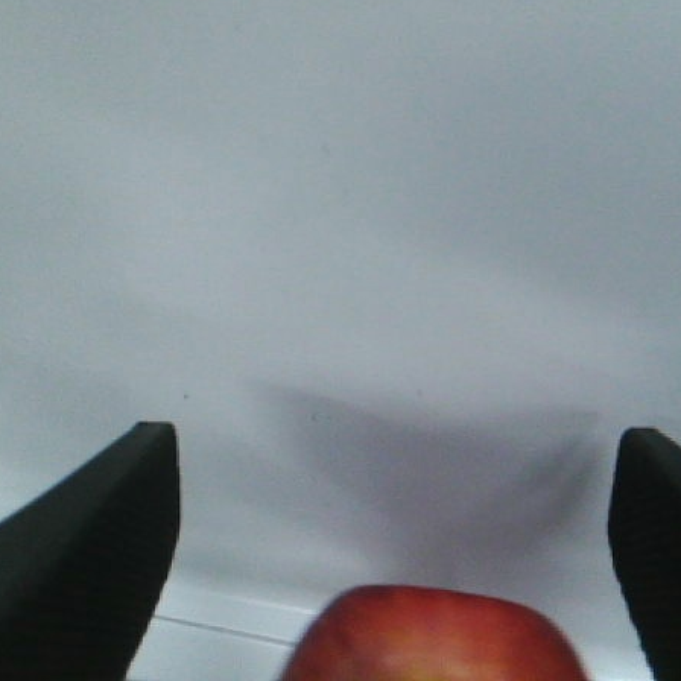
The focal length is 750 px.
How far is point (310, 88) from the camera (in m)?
0.142
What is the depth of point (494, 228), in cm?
14.8
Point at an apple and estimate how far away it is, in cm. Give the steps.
Location: (433, 637)
Edges: (306, 633), (563, 633)
Apparent span = 563 - 306 = 257 px
True span ≈ 5.2 cm
Distance = focal length * true span / apparent span = 750 * 5.2 / 257 = 15.2 cm
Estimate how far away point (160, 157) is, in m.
0.150
